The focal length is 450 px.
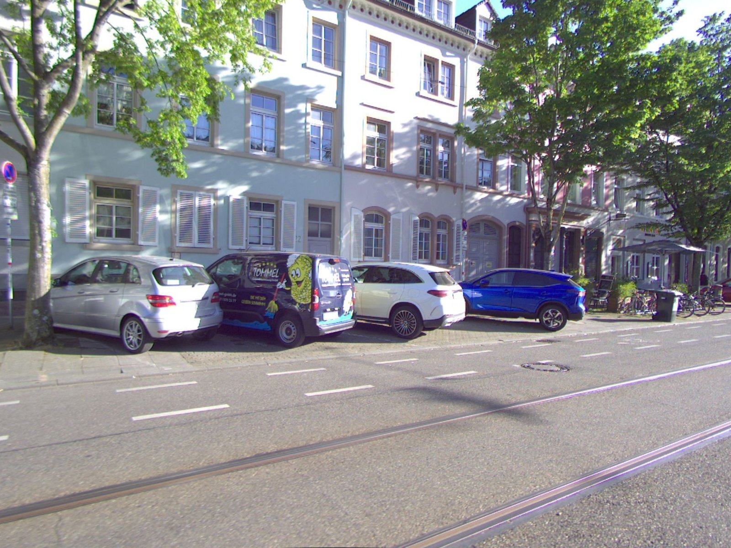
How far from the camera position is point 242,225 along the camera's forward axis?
13925 mm

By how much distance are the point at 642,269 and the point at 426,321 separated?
2431 centimetres

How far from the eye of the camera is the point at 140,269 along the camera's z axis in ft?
24.7

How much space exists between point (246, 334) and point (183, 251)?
15.7 ft

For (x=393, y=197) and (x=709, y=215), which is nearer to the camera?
(x=393, y=197)

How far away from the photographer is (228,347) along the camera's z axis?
8.22 meters

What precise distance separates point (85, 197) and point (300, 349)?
7.62 meters

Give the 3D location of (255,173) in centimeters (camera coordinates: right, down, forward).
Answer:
(-352, -307, 1419)

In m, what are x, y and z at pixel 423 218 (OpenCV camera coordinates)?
(2.47, -2.29, 19.44)

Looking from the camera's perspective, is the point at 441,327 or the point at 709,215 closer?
the point at 441,327

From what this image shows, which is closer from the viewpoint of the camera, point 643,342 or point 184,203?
point 643,342

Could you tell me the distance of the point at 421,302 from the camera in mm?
10114

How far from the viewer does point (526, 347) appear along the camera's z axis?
31.5ft

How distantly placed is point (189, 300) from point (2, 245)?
247 inches

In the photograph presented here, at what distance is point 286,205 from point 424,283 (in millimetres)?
6410

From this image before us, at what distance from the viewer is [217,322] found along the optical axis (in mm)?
8488

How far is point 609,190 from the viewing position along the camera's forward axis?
86.4 ft

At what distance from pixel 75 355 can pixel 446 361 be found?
605 cm

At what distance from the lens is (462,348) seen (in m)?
9.30

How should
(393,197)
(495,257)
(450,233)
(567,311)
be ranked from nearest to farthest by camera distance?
1. (567,311)
2. (393,197)
3. (450,233)
4. (495,257)

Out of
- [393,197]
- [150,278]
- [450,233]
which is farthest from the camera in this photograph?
[450,233]

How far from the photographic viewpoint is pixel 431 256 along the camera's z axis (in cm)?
1866

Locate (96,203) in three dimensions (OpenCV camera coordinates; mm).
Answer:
(-7292, -1821, 11772)
